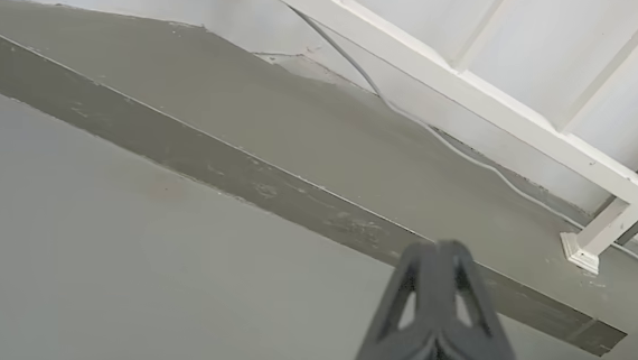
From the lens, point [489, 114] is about 76 cm away.
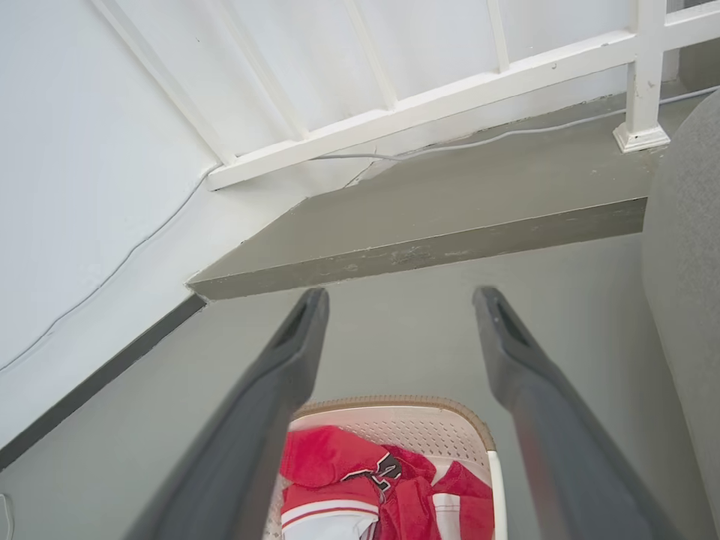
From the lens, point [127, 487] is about 67 cm away.
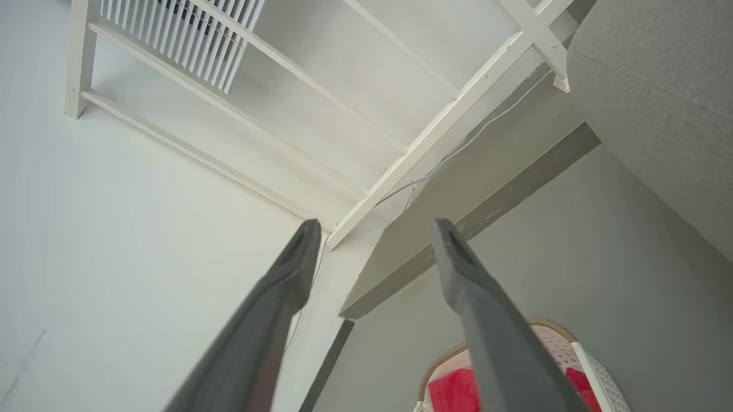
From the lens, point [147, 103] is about 77 cm away.
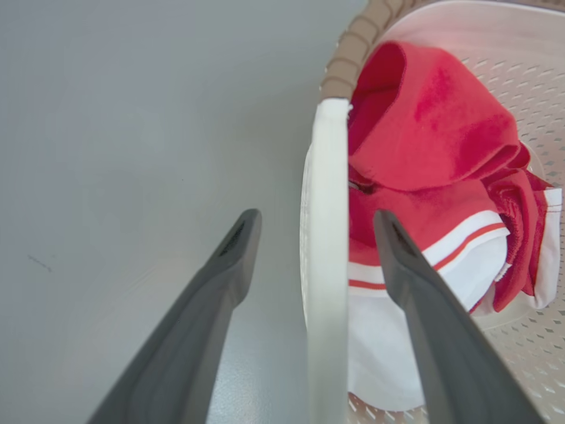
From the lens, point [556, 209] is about 18 cm away.
